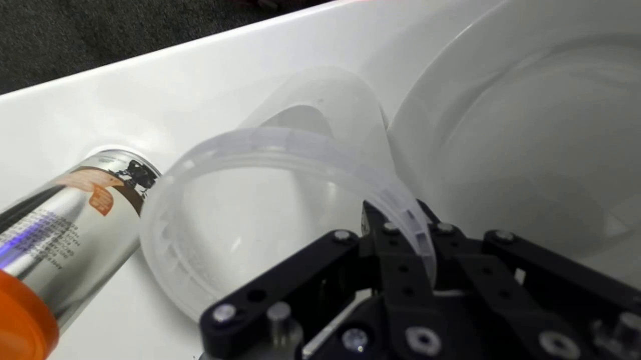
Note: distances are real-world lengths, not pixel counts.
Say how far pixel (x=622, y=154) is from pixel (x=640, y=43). Around 6.7 cm, point to point.
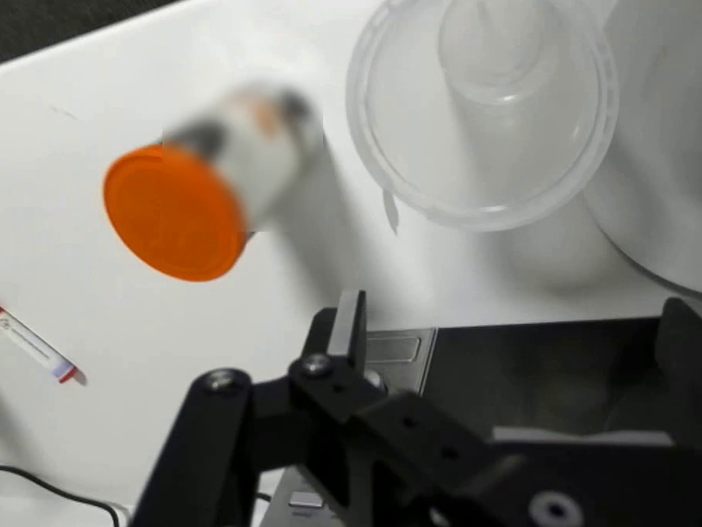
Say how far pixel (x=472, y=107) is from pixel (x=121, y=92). Around 25.8 cm, point to point.
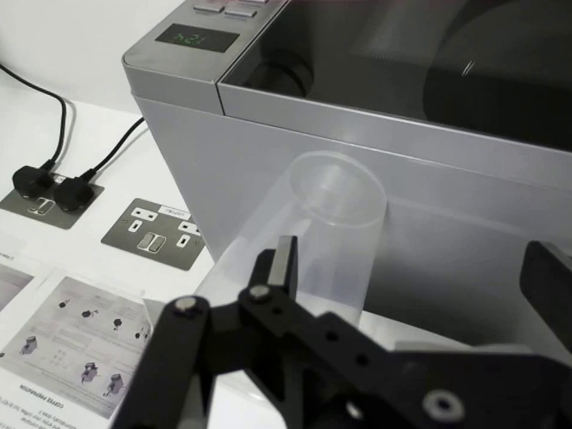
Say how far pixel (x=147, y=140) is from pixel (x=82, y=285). Around 27.4 cm, point to point.
